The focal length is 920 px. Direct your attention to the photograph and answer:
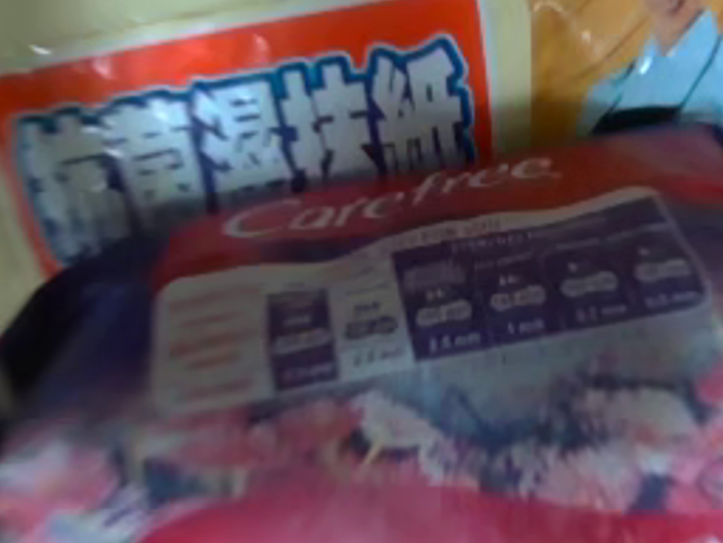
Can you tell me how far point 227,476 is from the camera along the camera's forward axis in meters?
0.120

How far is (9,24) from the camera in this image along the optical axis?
0.149 metres

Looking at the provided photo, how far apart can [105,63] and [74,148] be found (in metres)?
0.016

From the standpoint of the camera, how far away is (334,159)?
161 millimetres

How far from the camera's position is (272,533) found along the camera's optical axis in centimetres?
12.0

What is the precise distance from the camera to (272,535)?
120 millimetres

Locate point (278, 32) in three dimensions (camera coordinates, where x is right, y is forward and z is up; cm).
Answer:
(-1.4, 15.2, 3.9)

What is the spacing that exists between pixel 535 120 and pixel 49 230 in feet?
0.290

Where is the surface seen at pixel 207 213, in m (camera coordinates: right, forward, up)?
(-0.027, 0.162, 0.010)

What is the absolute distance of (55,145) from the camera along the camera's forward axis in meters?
0.156

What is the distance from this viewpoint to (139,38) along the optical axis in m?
0.150

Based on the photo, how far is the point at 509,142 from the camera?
0.544 feet

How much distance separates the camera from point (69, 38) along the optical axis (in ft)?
0.492

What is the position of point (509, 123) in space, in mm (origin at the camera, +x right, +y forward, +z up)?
(26, 165, 26)
